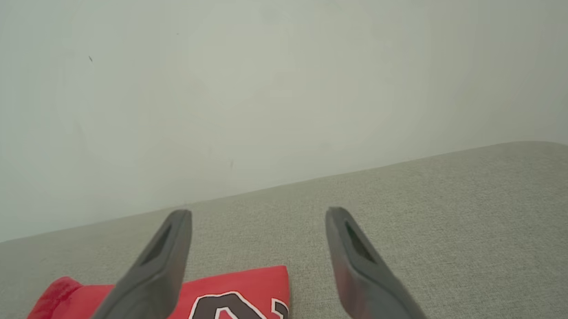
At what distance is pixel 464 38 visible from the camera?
0.572 m

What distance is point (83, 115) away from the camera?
633 millimetres

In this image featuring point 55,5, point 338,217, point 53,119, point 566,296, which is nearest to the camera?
point 338,217

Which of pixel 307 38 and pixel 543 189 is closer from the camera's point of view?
pixel 543 189

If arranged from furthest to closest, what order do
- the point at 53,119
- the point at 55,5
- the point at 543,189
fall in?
the point at 53,119 > the point at 55,5 > the point at 543,189

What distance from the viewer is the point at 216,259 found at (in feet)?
1.096

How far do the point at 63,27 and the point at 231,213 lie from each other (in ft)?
1.497

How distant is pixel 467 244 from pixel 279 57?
425 millimetres

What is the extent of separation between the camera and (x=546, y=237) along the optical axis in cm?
27.4

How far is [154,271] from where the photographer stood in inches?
3.07

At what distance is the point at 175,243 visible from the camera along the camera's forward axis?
0.293 feet

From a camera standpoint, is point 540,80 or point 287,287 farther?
point 540,80

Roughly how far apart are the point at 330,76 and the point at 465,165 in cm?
26.8

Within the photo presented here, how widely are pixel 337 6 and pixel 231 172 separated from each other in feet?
1.093

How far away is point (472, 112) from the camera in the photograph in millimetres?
603

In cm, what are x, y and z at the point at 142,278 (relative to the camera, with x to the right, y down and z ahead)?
(-3.4, 2.8, 7.5)

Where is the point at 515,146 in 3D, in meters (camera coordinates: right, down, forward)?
(0.316, -0.017, 0.473)

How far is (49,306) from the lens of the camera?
0.254 m

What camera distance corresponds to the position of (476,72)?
0.584 meters

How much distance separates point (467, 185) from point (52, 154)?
723 millimetres

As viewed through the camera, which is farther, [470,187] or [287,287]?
[470,187]

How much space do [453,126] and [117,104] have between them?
604mm

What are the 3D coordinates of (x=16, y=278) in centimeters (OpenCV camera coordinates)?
(-34.0, 14.8, 39.2)
